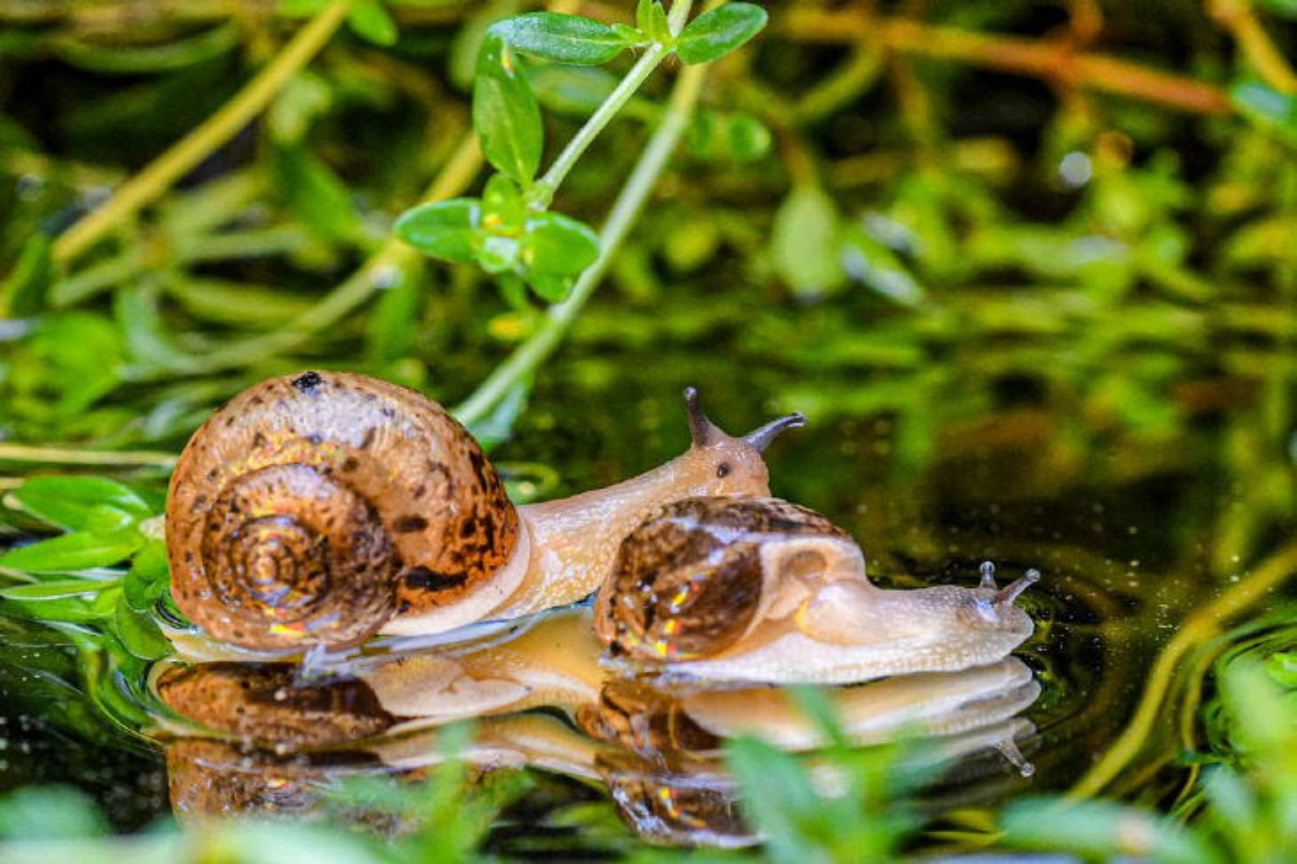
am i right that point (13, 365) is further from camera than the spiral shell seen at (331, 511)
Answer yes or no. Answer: Yes
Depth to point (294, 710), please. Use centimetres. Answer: 8.8 centimetres
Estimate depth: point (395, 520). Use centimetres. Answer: 9.6 centimetres
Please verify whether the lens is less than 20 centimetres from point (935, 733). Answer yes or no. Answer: Yes
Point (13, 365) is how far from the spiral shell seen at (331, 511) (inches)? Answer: 1.8 inches
